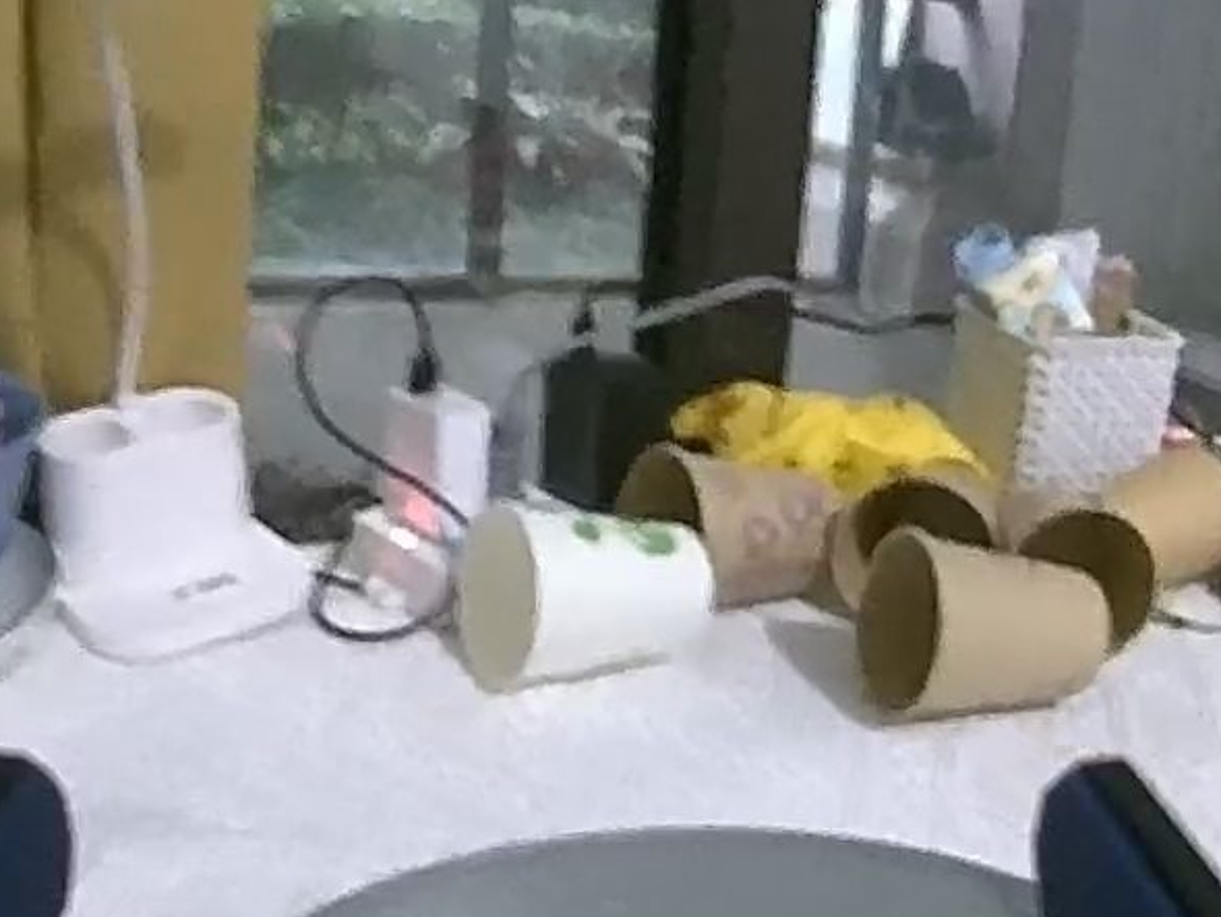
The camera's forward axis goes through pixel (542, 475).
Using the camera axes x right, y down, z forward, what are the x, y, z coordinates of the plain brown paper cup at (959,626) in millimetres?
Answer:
(149, 68, 427)
